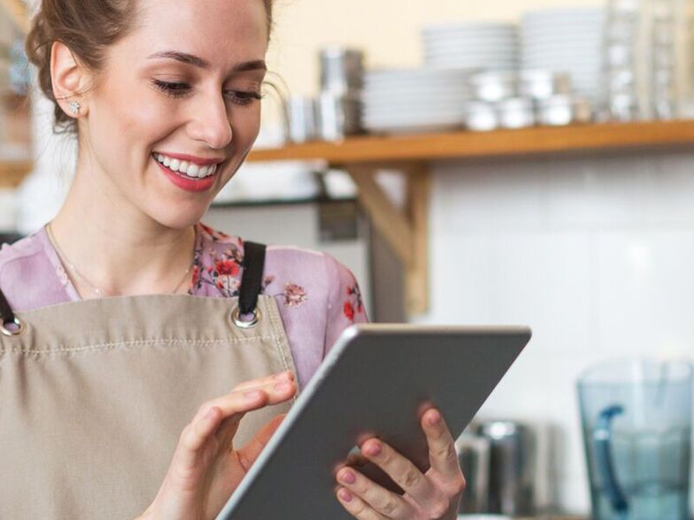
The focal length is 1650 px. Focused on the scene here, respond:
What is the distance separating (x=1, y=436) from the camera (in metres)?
1.39

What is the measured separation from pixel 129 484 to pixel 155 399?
3.1 inches

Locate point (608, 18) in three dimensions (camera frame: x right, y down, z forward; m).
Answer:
(0.35, -0.33, 2.20)

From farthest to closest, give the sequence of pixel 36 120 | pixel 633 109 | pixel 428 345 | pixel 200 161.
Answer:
pixel 36 120 > pixel 633 109 > pixel 200 161 > pixel 428 345

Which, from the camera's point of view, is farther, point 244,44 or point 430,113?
point 430,113

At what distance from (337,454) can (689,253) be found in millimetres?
1260

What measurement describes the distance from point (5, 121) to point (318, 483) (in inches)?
92.6

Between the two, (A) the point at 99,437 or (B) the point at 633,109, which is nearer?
(A) the point at 99,437

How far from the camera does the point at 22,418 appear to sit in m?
1.40

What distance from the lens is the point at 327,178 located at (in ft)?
8.62

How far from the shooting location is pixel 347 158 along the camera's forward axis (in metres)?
2.34

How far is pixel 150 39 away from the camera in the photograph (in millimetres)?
1361

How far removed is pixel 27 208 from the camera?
8.66ft

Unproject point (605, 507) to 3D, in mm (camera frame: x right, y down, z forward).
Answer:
(350, 335, 2218)

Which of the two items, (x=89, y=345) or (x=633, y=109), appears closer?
(x=89, y=345)

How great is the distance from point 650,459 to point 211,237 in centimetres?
91

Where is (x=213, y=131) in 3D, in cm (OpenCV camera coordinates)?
(-11, -10, 133)

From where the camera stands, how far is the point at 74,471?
54.9 inches

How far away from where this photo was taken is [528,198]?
2468mm

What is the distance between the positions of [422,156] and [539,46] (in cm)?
23

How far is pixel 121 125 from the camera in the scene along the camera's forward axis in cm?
135

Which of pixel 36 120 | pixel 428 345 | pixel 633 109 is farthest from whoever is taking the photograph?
pixel 36 120

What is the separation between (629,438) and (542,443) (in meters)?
0.26
